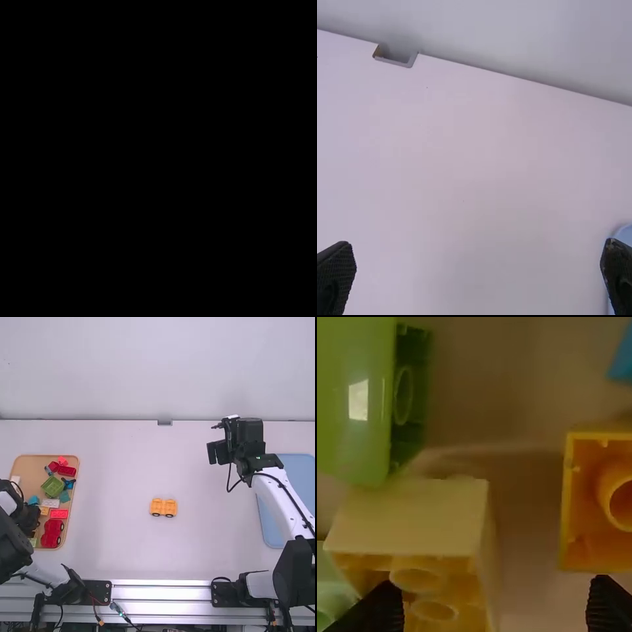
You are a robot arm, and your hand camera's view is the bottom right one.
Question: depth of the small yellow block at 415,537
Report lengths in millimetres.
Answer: 83

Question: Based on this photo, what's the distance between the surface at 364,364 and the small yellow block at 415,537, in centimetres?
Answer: 3.8

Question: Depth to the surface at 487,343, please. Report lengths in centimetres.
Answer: 9.9

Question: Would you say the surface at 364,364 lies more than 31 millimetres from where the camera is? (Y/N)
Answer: Y

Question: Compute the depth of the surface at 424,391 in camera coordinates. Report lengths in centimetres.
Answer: 10.3

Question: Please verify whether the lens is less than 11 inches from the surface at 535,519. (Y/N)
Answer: Y

